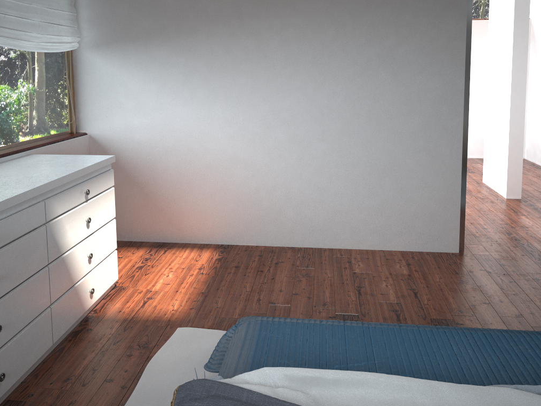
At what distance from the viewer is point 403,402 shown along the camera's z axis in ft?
5.41

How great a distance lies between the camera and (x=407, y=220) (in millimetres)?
3724

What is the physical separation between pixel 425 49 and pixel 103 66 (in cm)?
255

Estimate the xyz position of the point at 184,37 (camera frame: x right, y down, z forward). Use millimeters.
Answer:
(-682, -1300, 3520)

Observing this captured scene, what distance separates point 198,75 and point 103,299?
1.75 m

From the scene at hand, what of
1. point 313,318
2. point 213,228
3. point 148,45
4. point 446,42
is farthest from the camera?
point 213,228

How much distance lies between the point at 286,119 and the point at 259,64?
49cm

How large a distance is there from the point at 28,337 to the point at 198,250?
166 cm

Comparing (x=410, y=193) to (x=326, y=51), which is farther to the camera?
(x=410, y=193)

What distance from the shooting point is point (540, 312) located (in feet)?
9.45

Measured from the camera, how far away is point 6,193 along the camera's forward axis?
2103mm

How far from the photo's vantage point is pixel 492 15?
17.2 feet

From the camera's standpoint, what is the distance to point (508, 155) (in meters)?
5.07

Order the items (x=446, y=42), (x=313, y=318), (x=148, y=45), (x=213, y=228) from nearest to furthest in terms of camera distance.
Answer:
(x=313, y=318), (x=446, y=42), (x=148, y=45), (x=213, y=228)

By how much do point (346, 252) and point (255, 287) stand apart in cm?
92

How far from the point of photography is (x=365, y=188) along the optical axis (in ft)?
12.1

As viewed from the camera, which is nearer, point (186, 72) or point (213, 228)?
point (186, 72)

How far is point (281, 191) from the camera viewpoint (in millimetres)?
3779

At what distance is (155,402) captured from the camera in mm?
2155

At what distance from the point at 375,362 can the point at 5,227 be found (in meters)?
1.62

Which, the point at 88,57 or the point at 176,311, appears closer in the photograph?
the point at 176,311

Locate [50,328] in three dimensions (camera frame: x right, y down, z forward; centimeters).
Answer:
(-109, 61, 246)

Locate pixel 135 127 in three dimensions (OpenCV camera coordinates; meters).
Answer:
(-1.11, -0.61, 3.77)
